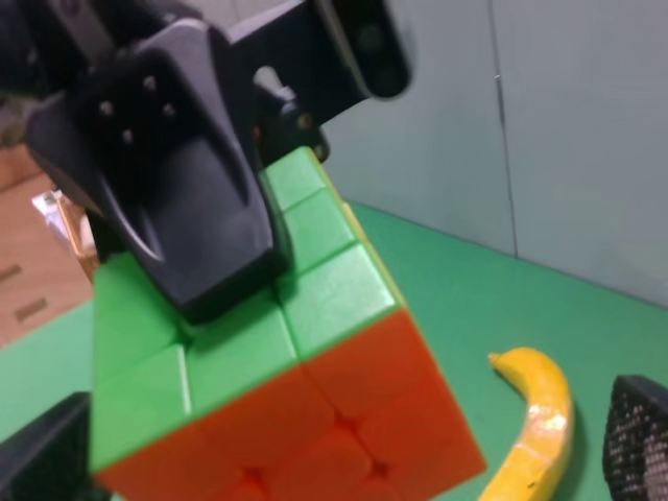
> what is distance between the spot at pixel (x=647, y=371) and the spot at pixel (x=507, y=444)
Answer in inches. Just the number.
4.7
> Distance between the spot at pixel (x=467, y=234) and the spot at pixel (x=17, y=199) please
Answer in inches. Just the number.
104.1
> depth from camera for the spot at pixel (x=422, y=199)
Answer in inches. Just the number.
25.8
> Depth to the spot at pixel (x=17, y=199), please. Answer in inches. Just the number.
109.9
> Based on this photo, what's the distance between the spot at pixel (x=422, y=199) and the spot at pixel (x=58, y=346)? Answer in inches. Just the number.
15.8
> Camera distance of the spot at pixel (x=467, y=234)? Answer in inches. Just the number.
24.9
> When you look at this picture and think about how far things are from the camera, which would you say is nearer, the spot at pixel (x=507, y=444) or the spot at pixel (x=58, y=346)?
spot at pixel (x=507, y=444)
